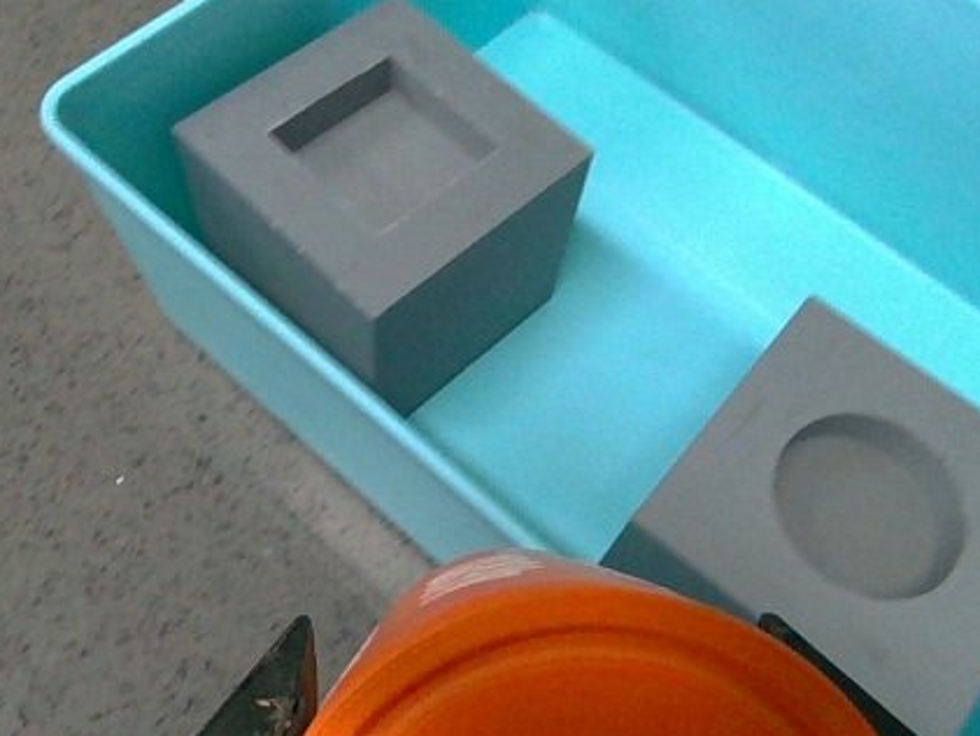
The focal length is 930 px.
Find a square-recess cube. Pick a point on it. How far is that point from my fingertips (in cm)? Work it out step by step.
Where the fingertips would meet: at (509, 648), depth ≈ 10.0 cm
Square-recess cube: at (375, 182), depth ≈ 28.4 cm
Ahead = object depth − fingertip depth = 28.4 − 10.0 = 18.4 cm
Right of the fingertips ≈ -2.7 cm
Down from the fingertips ≈ -10.1 cm
Distance = √(ahead² + right² + down²) = √(18.4² + (-2.7)² + (-10.1)²) = 21.2 cm
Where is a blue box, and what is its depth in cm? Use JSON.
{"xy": [815, 119], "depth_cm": 35.6}
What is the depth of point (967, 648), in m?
0.22
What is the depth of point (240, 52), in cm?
28.6
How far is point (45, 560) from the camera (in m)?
0.30
